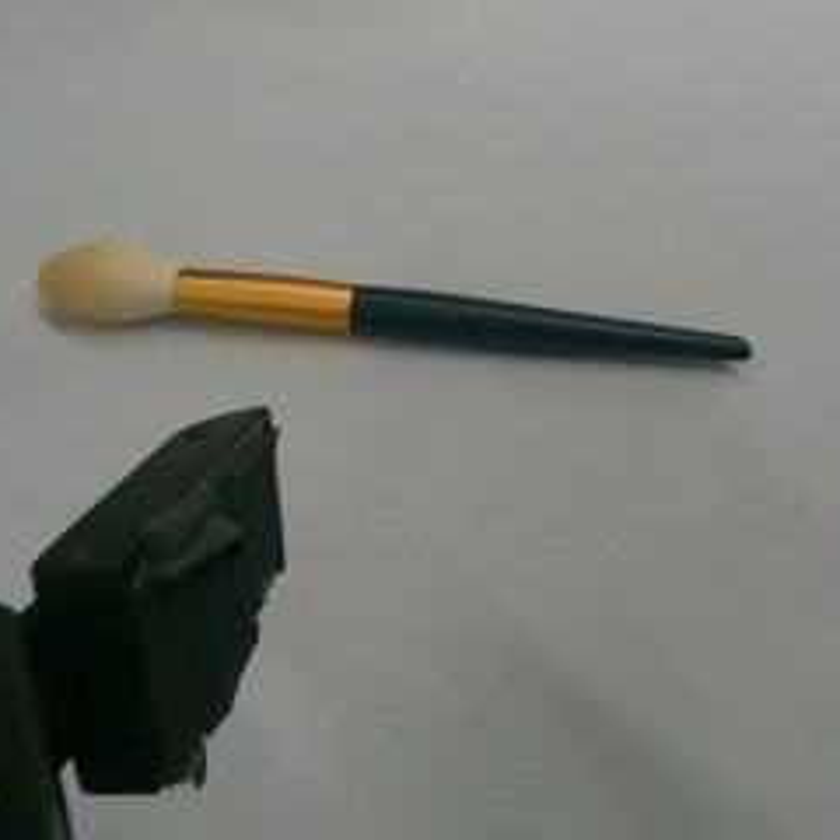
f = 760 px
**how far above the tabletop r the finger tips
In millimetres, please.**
The tips are 62 mm up.

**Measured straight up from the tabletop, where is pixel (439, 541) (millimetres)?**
Its height is 0 mm.

